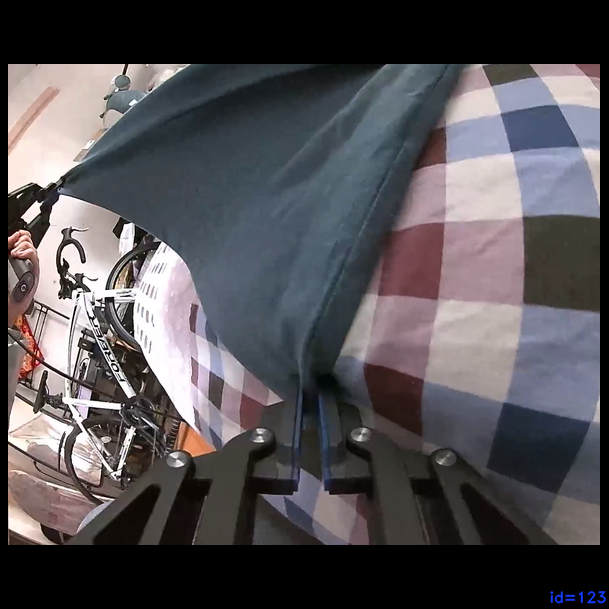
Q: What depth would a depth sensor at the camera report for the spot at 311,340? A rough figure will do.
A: I'd say 11 cm.
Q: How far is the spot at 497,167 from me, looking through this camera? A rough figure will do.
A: Maybe 7 cm.
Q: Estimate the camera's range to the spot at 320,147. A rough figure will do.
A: Approximately 13 cm.
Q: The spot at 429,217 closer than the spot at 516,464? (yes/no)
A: no
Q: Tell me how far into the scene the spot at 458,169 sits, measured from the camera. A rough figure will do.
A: Depth: 8 cm.
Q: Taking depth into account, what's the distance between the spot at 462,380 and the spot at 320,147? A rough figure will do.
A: Around 13 cm.
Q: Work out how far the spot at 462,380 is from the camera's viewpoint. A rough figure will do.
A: Approximately 7 cm.
